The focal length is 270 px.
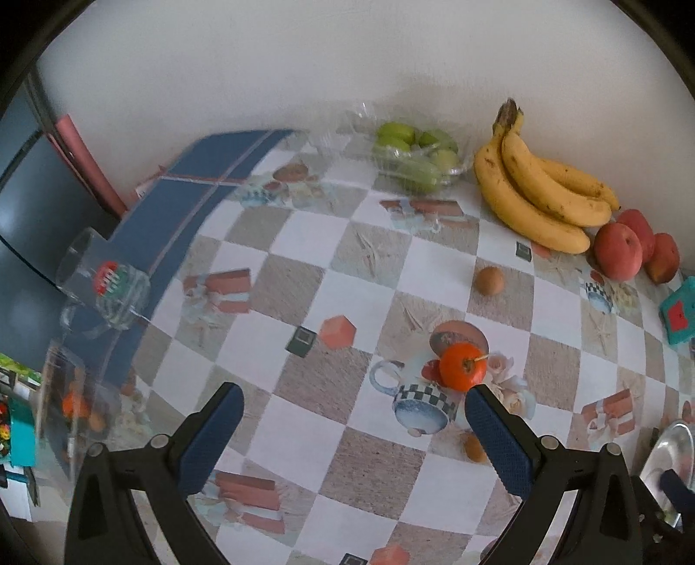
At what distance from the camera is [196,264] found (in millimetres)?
272

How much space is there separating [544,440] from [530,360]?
0.163 m

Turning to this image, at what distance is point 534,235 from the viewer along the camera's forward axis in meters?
0.234

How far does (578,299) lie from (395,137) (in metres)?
0.295

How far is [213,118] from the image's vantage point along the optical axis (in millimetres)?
404

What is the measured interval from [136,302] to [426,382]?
1.107 feet

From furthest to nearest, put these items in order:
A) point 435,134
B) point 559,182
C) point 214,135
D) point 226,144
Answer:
point 214,135 > point 226,144 > point 435,134 > point 559,182

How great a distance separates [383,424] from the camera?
0.191 metres

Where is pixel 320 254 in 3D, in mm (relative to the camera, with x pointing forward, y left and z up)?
(258, 31, 50)

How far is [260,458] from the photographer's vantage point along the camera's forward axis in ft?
0.604

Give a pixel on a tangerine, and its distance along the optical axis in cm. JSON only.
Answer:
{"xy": [463, 365], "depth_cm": 17.5}

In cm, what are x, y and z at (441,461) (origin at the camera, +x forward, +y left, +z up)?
(17.3, -6.9, -12.1)

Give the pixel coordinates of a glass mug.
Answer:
(104,283)

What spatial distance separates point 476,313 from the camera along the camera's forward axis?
0.220 m

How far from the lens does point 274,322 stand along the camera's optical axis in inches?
9.24

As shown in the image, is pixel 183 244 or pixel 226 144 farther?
pixel 226 144

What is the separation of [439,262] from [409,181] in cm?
10.4

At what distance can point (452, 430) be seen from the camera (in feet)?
0.602

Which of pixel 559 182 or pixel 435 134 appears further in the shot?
pixel 435 134
